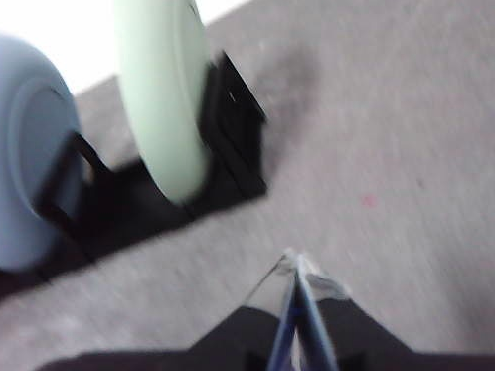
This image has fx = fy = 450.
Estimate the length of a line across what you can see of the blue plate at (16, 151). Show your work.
True size ≈ 19.5 cm
Opposite edges: (25, 43), (25, 270)
Apparent size = 270 - 43 = 227 px
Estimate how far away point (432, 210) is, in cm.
28.4
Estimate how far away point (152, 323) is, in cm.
32.9
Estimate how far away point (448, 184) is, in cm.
29.2
